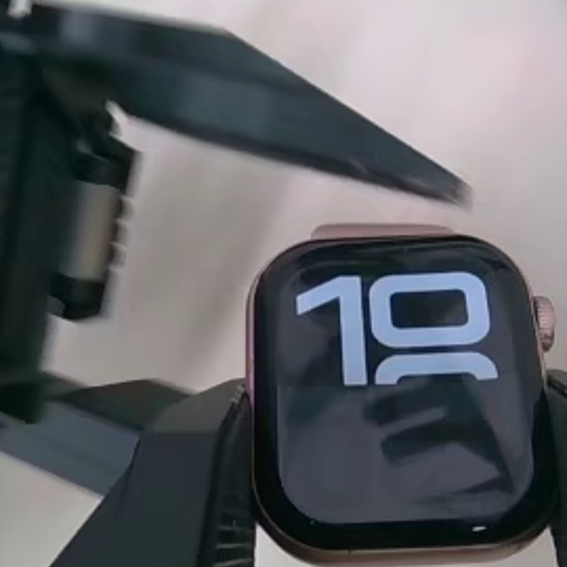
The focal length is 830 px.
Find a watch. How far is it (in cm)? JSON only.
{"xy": [397, 341], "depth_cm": 9.8}
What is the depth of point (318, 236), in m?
0.11
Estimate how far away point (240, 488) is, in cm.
8.7
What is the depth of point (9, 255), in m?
0.14
